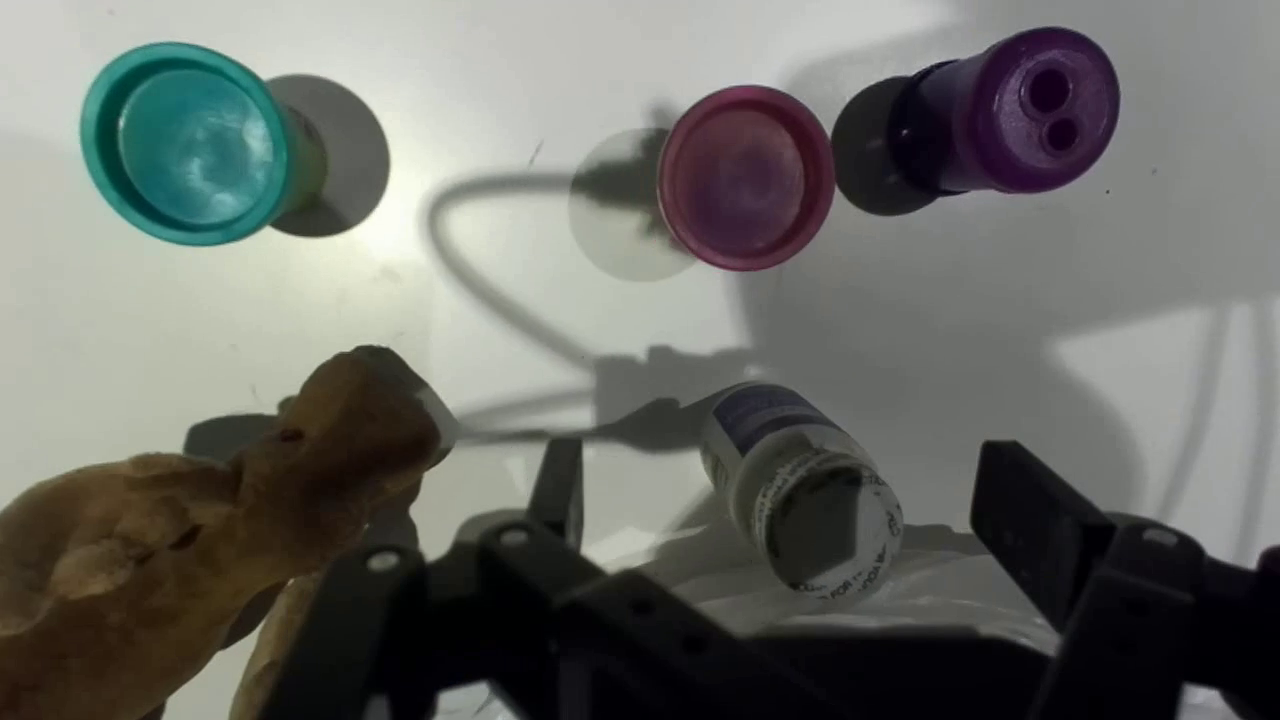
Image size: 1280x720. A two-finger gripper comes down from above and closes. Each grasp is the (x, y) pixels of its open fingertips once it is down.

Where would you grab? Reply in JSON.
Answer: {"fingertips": [[712, 551], [882, 423]]}

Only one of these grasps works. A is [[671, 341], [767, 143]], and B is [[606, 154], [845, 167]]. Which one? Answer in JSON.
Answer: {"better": "B", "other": "finger_hits_object"}

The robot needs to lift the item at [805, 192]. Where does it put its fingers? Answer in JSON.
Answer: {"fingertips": [[723, 58], [730, 294]]}

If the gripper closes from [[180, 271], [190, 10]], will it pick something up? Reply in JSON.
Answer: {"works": true}

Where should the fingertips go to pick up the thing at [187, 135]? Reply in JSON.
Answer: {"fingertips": [[231, 23], [234, 274]]}

